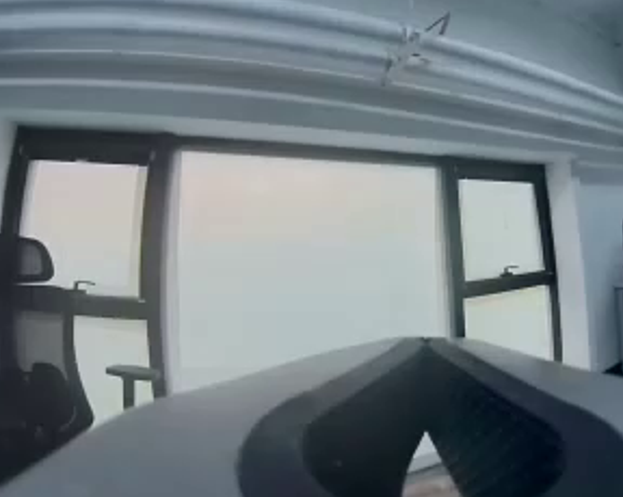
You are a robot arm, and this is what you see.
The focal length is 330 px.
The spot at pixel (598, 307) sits 1.828 m from the camera.
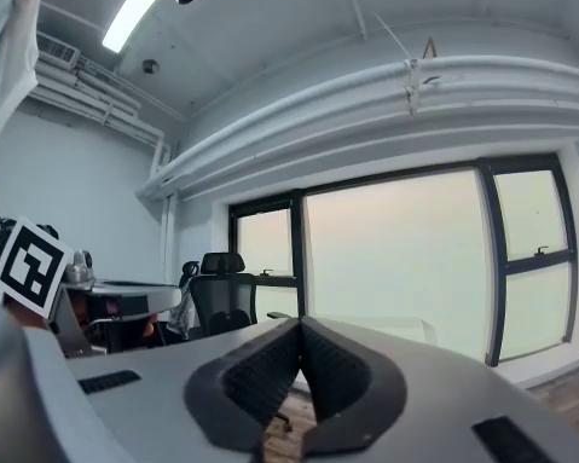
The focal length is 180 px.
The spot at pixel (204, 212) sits 2.076 m from the camera.
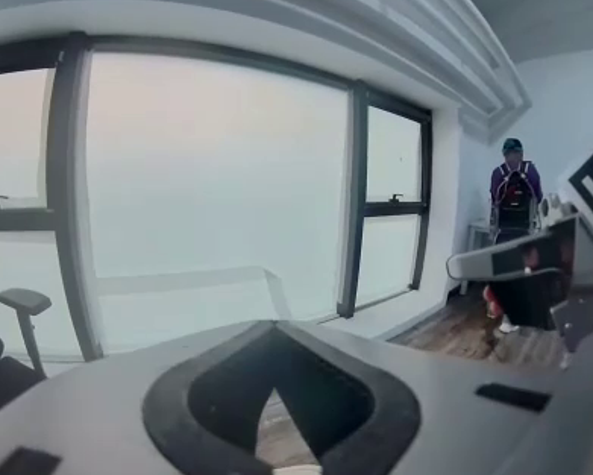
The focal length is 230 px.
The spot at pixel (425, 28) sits 0.933 m from the camera.
